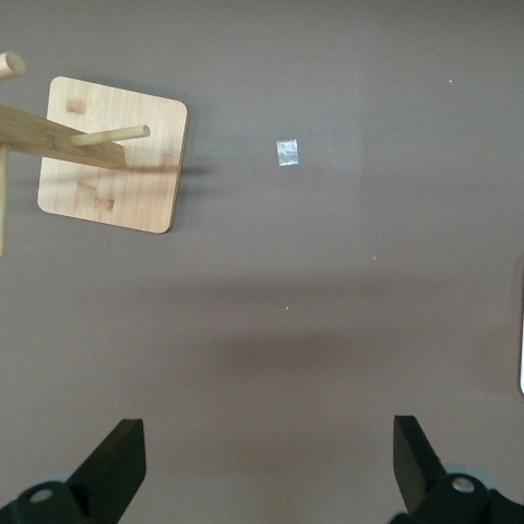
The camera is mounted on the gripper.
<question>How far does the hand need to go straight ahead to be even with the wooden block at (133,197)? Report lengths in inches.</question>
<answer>14.2in.</answer>
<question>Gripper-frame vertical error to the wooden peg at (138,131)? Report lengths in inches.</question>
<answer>Up: 6.2in.</answer>
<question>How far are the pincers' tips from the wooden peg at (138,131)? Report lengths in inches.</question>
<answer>11.3in.</answer>
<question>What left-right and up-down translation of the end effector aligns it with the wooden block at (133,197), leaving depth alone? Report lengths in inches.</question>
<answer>Left: 7.5in / up: 4.6in.</answer>
